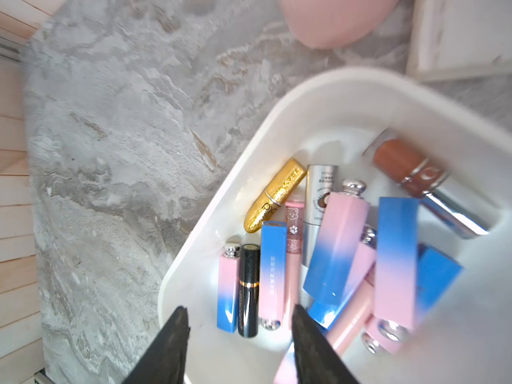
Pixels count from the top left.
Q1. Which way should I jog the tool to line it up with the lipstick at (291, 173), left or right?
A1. right

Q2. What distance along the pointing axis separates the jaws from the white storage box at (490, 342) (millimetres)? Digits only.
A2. 24

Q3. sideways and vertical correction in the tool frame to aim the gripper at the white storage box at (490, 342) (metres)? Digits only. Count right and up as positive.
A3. (0.158, -0.054)

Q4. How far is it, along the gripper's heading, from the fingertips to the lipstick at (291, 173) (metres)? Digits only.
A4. 0.103

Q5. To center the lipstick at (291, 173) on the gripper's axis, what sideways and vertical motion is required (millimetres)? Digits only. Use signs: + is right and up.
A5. (39, 22)

